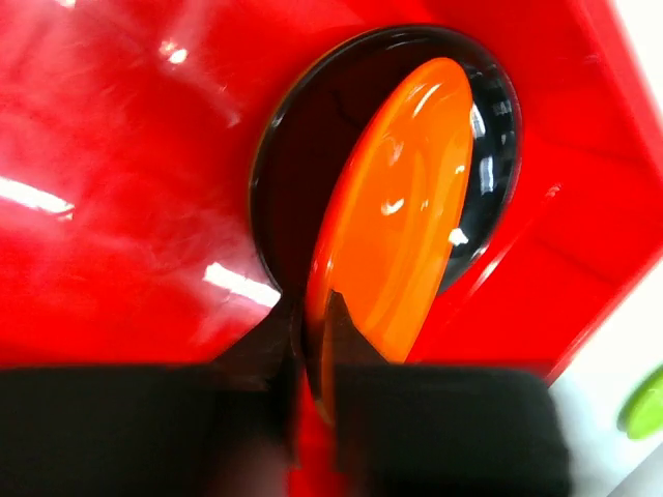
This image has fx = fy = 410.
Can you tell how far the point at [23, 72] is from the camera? It's about 140mm away.
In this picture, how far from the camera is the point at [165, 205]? 179mm.
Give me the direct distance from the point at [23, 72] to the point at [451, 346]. That's roughly 276mm.
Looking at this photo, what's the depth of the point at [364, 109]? Roughly 171mm from the viewpoint.
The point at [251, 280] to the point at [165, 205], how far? Roughly 59mm.
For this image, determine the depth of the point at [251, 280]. About 214mm from the camera.
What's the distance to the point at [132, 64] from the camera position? Approximately 151mm.
